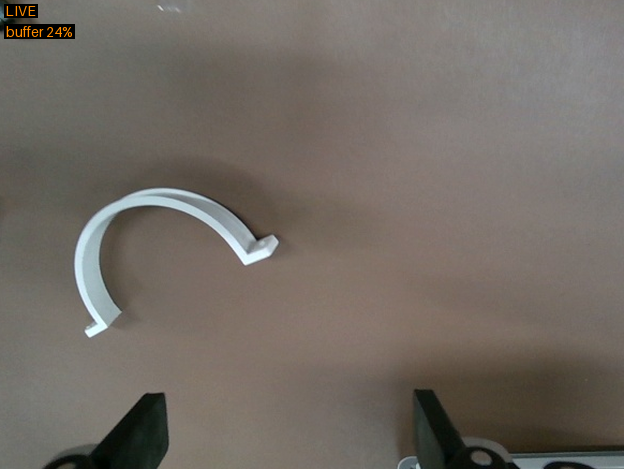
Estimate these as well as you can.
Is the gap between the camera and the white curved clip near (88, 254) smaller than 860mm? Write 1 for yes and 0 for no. 1
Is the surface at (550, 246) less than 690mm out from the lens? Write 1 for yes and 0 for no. 1
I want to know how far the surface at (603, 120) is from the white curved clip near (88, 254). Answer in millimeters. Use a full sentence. The surface at (603, 120) and the white curved clip near (88, 254) are 413mm apart.
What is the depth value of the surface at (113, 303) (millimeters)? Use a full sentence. The surface at (113, 303) lies at roughly 391mm from the camera.
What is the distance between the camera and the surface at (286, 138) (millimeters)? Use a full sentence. Looking through the camera, the surface at (286, 138) is about 315mm away.
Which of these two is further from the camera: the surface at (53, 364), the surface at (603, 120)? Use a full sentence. Of the surface at (53, 364) and the surface at (603, 120), the one farther from the camera is the surface at (53, 364).
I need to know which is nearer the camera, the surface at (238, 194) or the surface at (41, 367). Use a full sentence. In this photo, of the surface at (238, 194) and the surface at (41, 367), the one closer to the camera is the surface at (238, 194).
